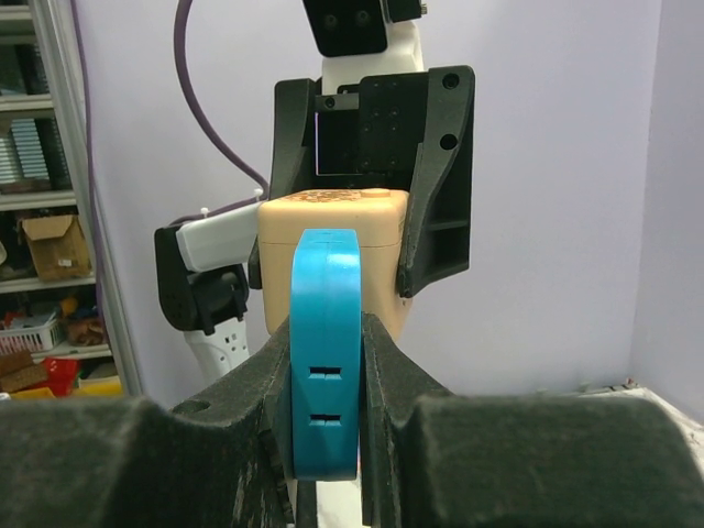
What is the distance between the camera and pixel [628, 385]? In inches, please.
37.0 inches
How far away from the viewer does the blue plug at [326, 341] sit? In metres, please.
0.096 metres
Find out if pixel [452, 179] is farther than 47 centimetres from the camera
no
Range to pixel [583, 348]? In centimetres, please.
93.7 centimetres
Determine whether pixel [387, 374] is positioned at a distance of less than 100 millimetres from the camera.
yes
